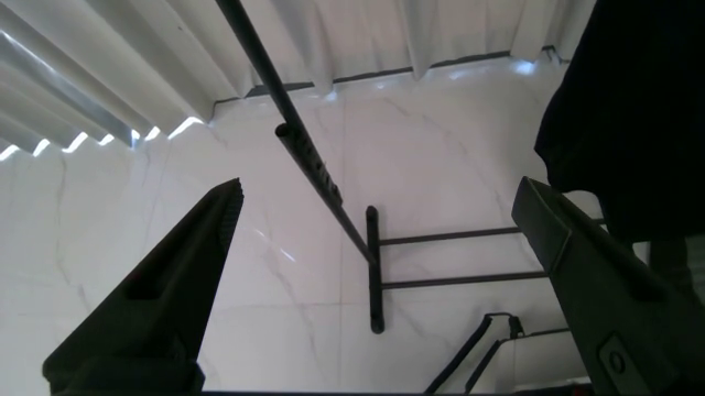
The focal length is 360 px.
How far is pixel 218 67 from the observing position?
142.3cm

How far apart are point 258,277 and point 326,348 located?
1.101ft

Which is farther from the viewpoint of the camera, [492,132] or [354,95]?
[354,95]

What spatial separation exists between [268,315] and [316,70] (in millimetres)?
926

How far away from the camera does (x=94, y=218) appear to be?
1482 mm

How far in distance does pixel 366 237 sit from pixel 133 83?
1.061m

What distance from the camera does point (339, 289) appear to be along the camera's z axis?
1148 millimetres

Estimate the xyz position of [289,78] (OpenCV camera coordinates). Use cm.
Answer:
(-25.8, -50.6, 148.5)

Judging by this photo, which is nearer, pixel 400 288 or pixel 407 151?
pixel 400 288

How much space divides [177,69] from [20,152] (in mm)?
1059

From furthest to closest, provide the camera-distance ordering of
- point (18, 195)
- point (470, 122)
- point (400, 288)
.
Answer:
point (18, 195), point (470, 122), point (400, 288)

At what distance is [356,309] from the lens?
3.642 ft

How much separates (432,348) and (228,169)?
39.39 inches

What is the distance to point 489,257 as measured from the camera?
3.578 feet

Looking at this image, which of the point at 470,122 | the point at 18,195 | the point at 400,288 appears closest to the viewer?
the point at 400,288

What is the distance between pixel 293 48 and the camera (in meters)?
1.335

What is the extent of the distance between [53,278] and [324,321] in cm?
113.6

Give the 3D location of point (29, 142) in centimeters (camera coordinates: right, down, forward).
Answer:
(-152.8, -27.4, 167.1)

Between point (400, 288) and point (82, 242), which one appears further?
point (82, 242)

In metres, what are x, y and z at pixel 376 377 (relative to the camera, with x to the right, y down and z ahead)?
(0.072, 0.510, 1.019)

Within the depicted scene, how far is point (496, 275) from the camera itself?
1.064 metres

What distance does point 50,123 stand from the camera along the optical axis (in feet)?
5.114

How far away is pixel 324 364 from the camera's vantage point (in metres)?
1.064
